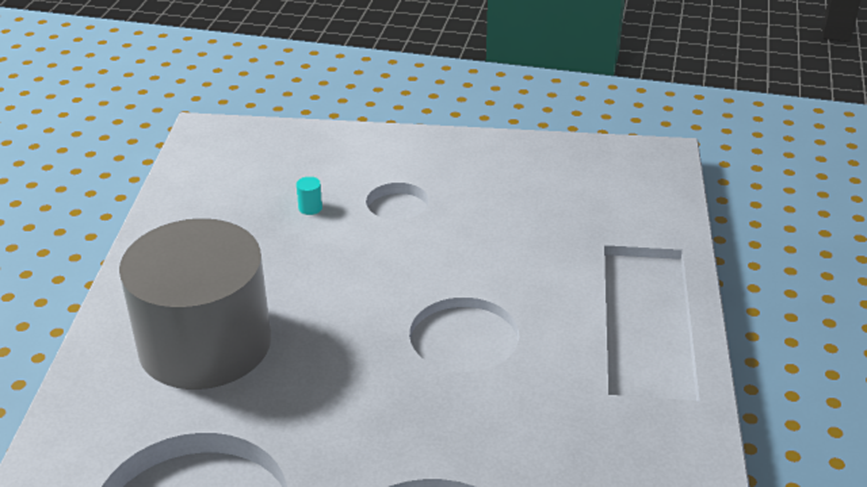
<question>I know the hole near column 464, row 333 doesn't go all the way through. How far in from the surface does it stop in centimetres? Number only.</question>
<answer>0.4</answer>
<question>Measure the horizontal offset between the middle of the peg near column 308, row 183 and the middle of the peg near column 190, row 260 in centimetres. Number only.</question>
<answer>6.2</answer>
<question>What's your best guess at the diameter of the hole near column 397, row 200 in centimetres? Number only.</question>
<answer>1.9</answer>
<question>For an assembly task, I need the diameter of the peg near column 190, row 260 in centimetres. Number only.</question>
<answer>3.4</answer>
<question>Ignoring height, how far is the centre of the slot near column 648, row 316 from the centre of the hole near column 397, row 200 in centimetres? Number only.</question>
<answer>8.6</answer>
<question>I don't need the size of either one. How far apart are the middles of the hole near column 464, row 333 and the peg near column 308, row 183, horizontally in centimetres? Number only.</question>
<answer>7.1</answer>
